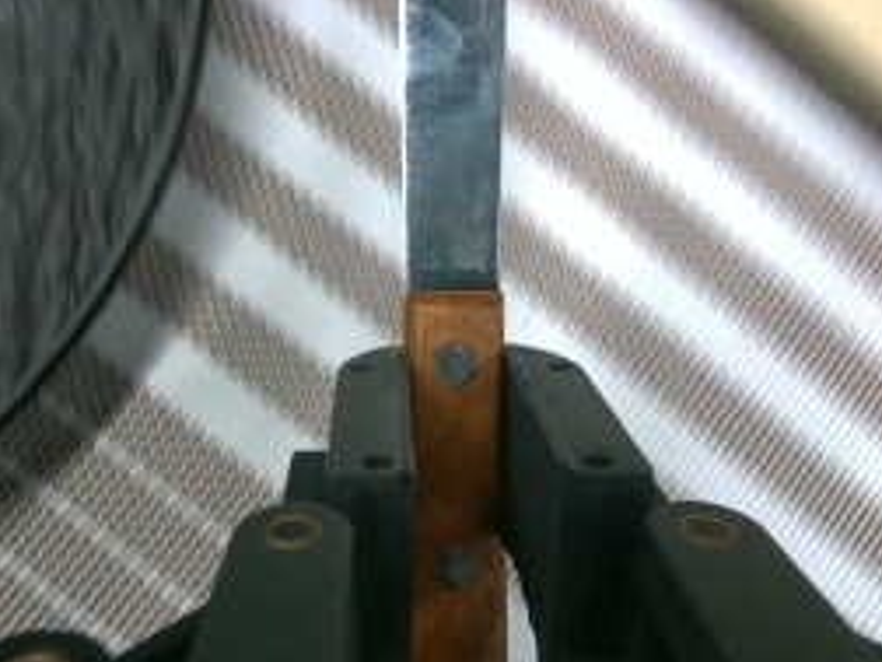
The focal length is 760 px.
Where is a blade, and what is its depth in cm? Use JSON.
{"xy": [449, 82], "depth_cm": 9.3}
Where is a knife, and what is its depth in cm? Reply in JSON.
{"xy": [467, 320], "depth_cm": 9.5}
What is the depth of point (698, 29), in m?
0.161
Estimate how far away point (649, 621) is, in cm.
7.2
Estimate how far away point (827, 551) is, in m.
0.156
